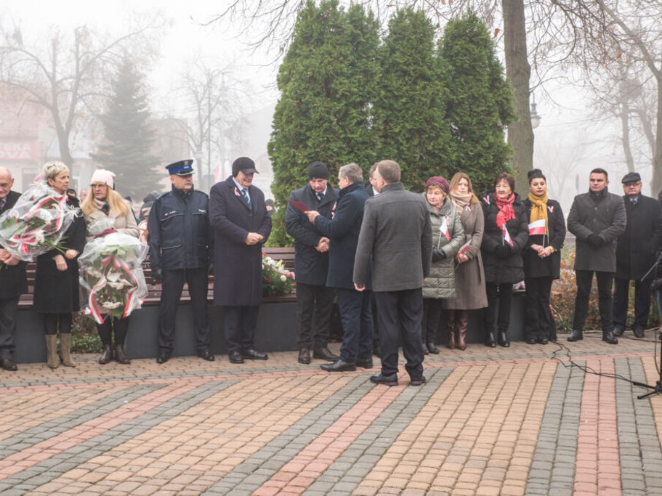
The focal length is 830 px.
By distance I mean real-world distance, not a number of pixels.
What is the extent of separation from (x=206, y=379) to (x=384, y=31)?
5.31 m

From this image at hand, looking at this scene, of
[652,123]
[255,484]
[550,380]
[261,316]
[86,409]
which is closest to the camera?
[255,484]

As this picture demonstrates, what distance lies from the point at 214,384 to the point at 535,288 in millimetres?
4482

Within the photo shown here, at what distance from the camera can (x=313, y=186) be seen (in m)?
8.72

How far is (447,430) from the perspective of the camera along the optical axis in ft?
20.5

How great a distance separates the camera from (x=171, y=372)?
8430 mm

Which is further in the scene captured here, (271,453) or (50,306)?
(50,306)

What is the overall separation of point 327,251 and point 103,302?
2393mm

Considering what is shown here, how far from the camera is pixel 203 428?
6281 mm

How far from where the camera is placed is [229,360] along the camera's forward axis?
9.03m

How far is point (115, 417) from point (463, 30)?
7069 millimetres

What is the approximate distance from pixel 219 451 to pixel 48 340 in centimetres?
365

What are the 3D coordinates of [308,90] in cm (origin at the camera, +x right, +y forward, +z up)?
(-28, 1036, 196)

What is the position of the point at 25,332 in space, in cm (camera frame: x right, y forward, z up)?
(-327, 888, -90)

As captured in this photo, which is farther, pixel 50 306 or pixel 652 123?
pixel 652 123

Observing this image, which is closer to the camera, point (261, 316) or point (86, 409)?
point (86, 409)

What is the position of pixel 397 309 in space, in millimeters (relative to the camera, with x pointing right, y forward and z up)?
(637, 7929, -582)

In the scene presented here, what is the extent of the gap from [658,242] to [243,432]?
6.81m

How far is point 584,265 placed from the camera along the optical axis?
1044cm

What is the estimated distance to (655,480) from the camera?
5.12 m

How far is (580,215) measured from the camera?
10.6m

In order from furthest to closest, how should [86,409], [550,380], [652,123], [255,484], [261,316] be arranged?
1. [652,123]
2. [261,316]
3. [550,380]
4. [86,409]
5. [255,484]

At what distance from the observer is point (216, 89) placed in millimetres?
54433
